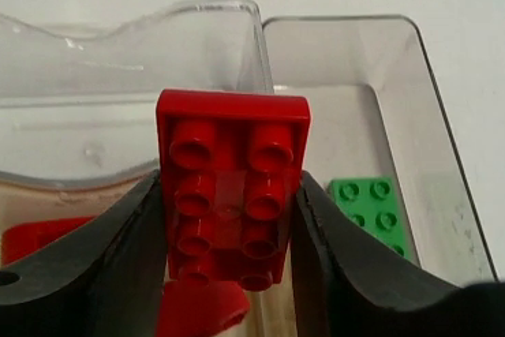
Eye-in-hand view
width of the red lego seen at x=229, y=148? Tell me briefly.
3.1 cm wide.
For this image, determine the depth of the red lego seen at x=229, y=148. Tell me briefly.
About 12.2 cm from the camera.
